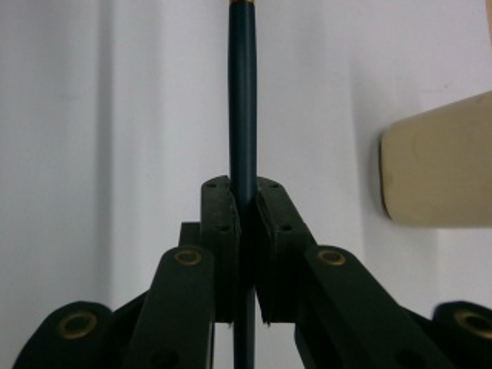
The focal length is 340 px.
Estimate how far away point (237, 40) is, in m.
0.077
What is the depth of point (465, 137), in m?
0.201
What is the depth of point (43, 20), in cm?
16.4
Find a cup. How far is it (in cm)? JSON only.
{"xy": [463, 165], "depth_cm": 20.0}
